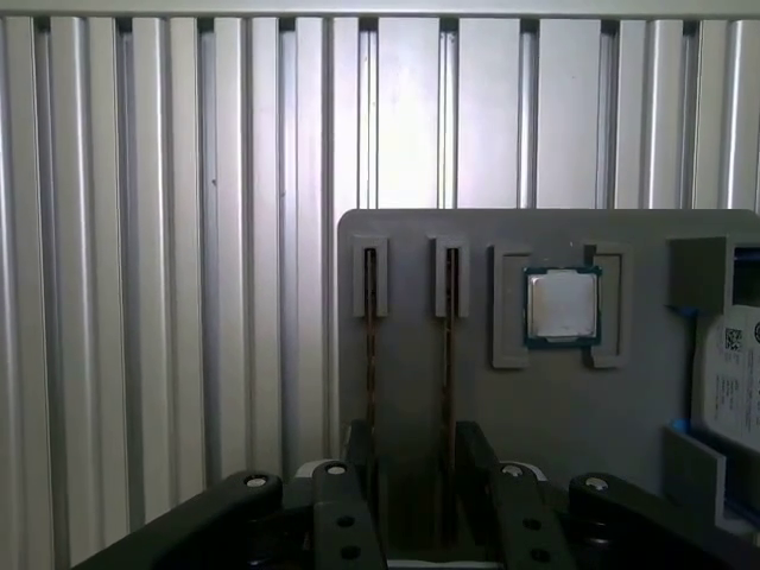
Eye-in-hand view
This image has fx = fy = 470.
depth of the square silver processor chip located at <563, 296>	21 cm
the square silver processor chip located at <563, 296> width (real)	3 cm
